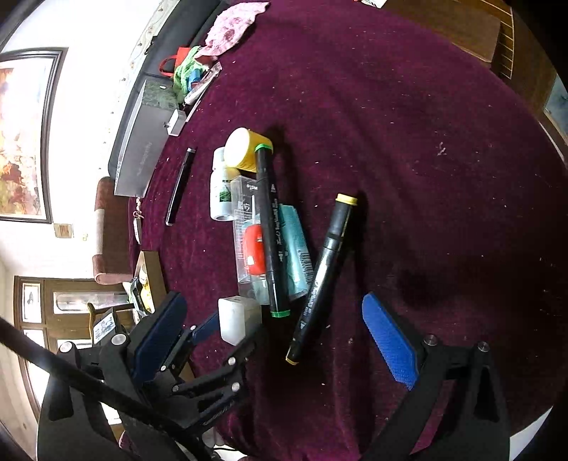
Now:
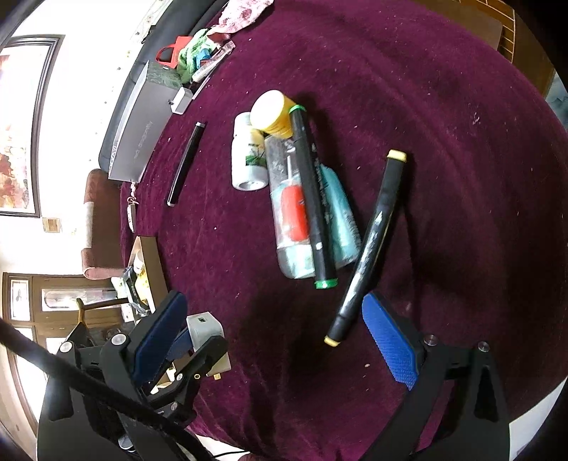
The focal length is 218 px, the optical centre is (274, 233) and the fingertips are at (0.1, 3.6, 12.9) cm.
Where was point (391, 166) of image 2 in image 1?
[338, 210]
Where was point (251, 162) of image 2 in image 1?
[224, 198]
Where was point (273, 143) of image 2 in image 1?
[238, 183]
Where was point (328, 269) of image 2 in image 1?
[280, 302]
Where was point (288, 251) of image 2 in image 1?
[253, 281]
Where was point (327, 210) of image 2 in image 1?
[283, 248]
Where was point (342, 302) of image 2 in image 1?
[297, 329]
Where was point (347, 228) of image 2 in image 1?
[299, 265]
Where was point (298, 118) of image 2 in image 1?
[261, 158]
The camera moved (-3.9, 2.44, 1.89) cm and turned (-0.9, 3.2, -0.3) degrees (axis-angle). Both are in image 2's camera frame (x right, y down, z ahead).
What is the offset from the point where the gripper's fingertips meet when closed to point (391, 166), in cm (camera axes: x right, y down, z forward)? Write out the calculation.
In image 1: (338, 210)
Lens distortion: too large to triangulate
Depth by eye ≈ 11.6 cm
Right of the camera ≈ 7.2 cm
Down from the camera ≈ -4.1 cm
From the fingertips = (right, down, depth) − fingertips = (7.2, -4.1, 11.6) − (0.1, 3.6, 12.9) = (7.1, -7.7, -1.3) cm
Is that point where the fingertips would close? no
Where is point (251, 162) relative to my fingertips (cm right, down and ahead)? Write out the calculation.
In image 1: (224, 198)
Lens distortion: small
With the camera's turn undone = (224, 198) rotated by (0.9, -3.2, 0.3) degrees = (211, 194)
Shift in x = 211 − 251 = -40 px
Pixels from centre = 211 − 274 = -63 px
Depth = (focal length × move right − pixels from centre × move ahead) / shift = (218 × (-3.9) − (-63) × 1.89) / (-40) = (-850.2 − (-119.07)) / (-40) = -731.13 / (-40) = 18.3 cm
Right of the camera ≈ -2.0 cm
Down from the camera ≈ -6.2 cm
From the fingertips = (right, down, depth) − fingertips = (-2.0, -6.2, 18.3) − (0.1, 3.6, 12.9) = (-2.1, -9.8, 5.4) cm
Is that point where the fingertips would close? no
